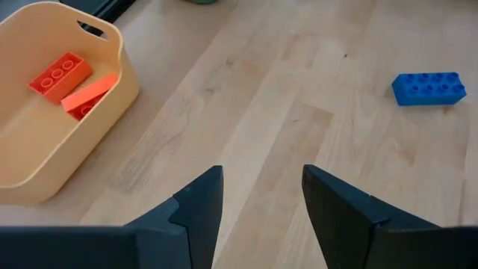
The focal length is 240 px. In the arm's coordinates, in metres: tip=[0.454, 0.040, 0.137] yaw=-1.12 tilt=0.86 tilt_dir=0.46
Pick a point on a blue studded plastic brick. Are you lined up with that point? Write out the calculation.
Blue studded plastic brick: pixel (426, 89)
Going straight down, the gripper lands at: (254, 226)
Error right in the picture ≈ 0.191 m
Error up in the picture ≈ 0.137 m
Picture right, in the arm's axes = (cos(yaw), sin(yaw)) = (cos(-1.12), sin(-1.12)) = (0.436, -0.900)
Picture up, in the arm's axes = (-sin(yaw), cos(yaw)) = (0.900, 0.436)
Move = error right × picture right + error up × picture up = 0.191 × (0.436, -0.900) + 0.137 × (0.900, 0.436) = (0.207, -0.112) m
Target = tip + move = (0.454, 0.040) + (0.207, -0.112) = (0.661, -0.072) m
Distance to move = √(0.207² + (-0.112)²) = 0.235 m
Lined up (within 0.02 m)? 0.235 ≥ 0.02, so no
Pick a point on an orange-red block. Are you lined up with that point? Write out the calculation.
Orange-red block: pixel (78, 103)
Going straight down, the gripper lands at: (254, 226)
Error right in the picture ≈ -0.188 m
Error up in the picture ≈ 0.120 m
Picture right, in the arm's axes = (cos(yaw), sin(yaw)) = (cos(-1.12), sin(-1.12)) = (0.436, -0.900)
Picture up, in the arm's axes = (-sin(yaw), cos(yaw)) = (0.900, 0.436)
Move = error right × picture right + error up × picture up = -0.188 × (0.436, -0.900) + 0.120 × (0.900, 0.436) = (0.026, 0.222) m
Target = tip + move = (0.454, 0.040) + (0.026, 0.222) = (0.480, 0.262) m
Distance to move = √(0.026² + 0.222²) = 0.224 m
Lined up (within 0.02 m)? 0.224 ≥ 0.02, so no
